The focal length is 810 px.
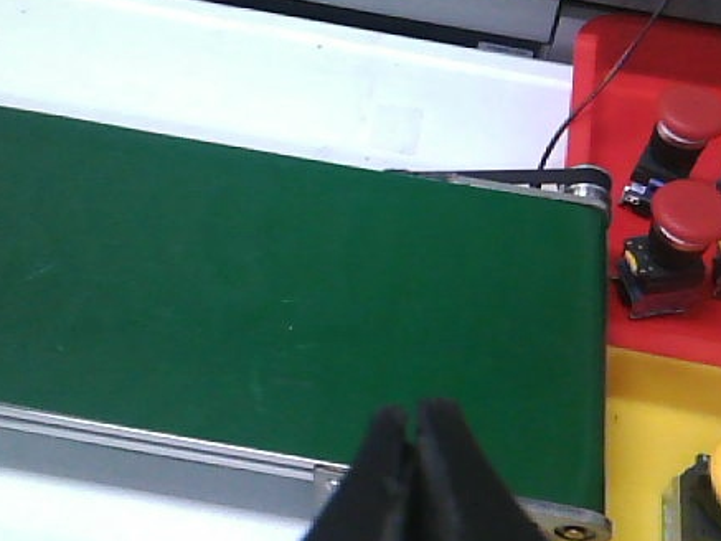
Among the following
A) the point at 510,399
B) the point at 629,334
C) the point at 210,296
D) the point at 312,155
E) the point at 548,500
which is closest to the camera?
the point at 548,500

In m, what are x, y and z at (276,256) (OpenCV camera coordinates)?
(-0.037, -0.006, 0.360)

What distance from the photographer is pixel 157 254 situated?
359mm

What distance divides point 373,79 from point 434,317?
9.16 inches

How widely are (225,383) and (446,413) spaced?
227mm

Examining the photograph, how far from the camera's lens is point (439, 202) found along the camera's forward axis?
0.38 meters

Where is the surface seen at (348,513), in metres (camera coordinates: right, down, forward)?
(-0.001, 0.025, 0.084)

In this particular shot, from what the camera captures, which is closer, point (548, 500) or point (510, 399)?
point (548, 500)

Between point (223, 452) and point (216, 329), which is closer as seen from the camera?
point (223, 452)

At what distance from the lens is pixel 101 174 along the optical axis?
1.257ft

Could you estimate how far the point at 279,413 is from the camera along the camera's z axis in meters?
0.32

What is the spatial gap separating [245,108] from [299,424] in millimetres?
254

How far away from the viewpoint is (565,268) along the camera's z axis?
0.36 metres

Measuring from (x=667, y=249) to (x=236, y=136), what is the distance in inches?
10.16

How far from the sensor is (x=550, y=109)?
0.52 meters

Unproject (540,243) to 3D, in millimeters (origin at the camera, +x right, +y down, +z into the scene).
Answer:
(82, -12, 368)

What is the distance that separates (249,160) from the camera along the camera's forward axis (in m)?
0.39

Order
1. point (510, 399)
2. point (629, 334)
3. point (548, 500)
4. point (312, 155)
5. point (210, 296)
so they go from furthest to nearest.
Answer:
1. point (312, 155)
2. point (629, 334)
3. point (210, 296)
4. point (510, 399)
5. point (548, 500)

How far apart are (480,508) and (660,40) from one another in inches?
19.32

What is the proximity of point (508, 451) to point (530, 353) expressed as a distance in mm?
44

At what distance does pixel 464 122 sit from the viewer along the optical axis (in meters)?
0.51

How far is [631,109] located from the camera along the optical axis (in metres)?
0.52

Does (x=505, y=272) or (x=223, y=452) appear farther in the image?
(x=505, y=272)
